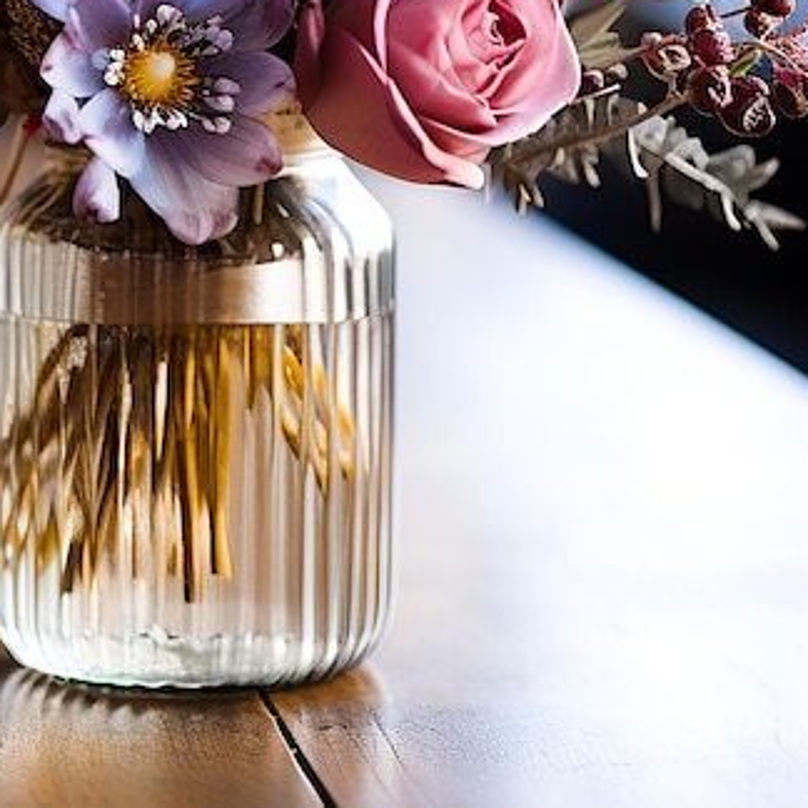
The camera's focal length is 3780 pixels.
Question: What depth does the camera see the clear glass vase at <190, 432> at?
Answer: 98.5 centimetres.

